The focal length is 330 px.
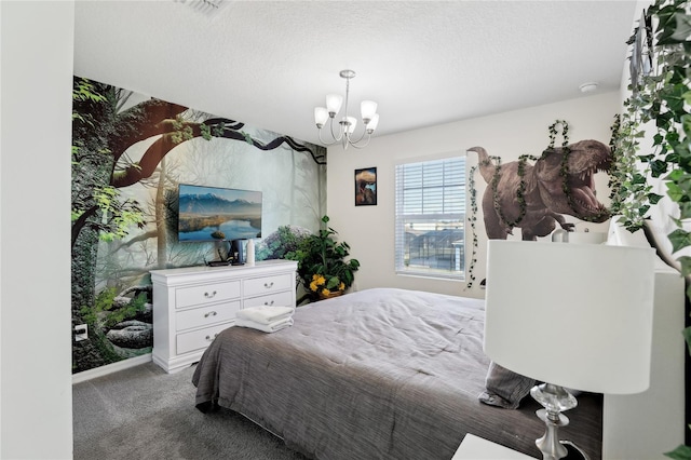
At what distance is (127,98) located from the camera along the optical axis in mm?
3051

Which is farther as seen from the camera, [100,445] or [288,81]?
[288,81]

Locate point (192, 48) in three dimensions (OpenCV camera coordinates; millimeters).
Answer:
(-1075, -1280, 2307)

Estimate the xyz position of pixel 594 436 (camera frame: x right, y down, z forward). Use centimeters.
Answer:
(82, 68, 108)

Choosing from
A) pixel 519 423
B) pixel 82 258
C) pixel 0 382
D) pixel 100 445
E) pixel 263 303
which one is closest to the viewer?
pixel 0 382

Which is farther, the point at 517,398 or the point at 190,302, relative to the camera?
the point at 190,302

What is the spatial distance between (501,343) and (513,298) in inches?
4.3

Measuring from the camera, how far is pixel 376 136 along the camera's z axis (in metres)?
4.58

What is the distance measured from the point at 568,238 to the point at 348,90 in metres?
2.15

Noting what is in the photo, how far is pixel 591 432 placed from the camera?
110 cm

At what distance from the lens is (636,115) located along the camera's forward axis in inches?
62.6

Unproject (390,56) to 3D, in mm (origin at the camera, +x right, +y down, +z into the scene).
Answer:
(329, -1272, 2406)

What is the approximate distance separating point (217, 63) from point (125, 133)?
1246mm

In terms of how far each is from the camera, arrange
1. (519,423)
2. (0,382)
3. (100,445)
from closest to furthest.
(0,382) < (519,423) < (100,445)

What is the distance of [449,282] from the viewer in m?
3.95

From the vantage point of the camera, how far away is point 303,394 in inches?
64.7

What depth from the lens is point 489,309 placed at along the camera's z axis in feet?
2.53

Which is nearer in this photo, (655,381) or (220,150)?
(655,381)

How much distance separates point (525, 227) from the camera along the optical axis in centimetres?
344

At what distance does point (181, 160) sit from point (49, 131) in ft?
10.7

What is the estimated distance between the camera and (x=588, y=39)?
2.18m

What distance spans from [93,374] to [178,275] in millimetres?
1074

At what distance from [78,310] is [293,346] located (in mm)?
2151
